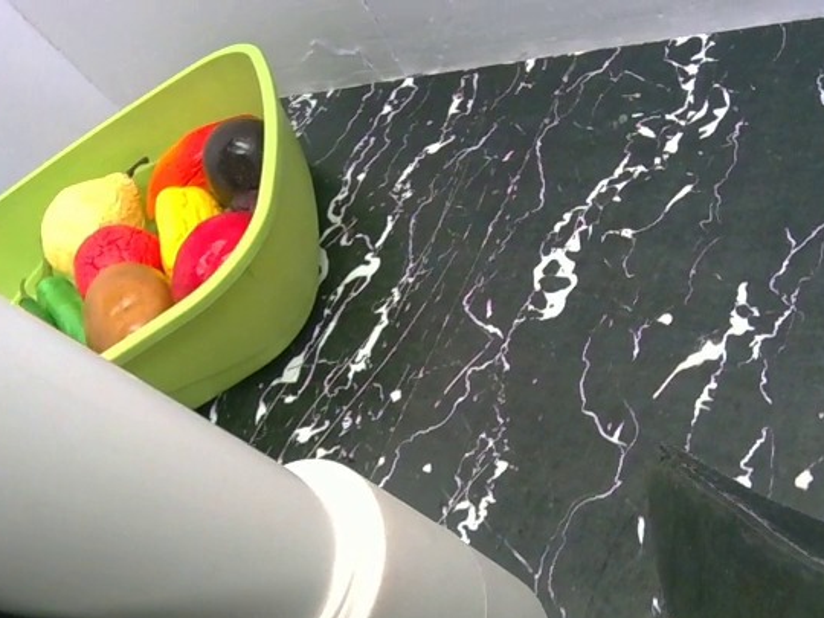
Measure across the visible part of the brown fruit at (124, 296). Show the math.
True span ≈ 5.1 cm
Edge pixels: (84, 322), (162, 273)
Span in pixels = √((162 - 84)² + (322 - 273)²) = 92 px
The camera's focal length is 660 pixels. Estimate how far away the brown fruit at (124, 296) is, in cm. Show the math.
Distance from the camera = focal length · true span / span in pixels = 660 · 5.1 / 92 = 36.6 cm
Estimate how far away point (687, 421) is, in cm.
26.3
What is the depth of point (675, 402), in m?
0.27
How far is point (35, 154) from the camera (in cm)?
66.4
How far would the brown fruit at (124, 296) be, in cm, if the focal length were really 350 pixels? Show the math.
Distance from the camera = focal length · true span / span in pixels = 350 · 5.1 / 92 = 19.4 cm
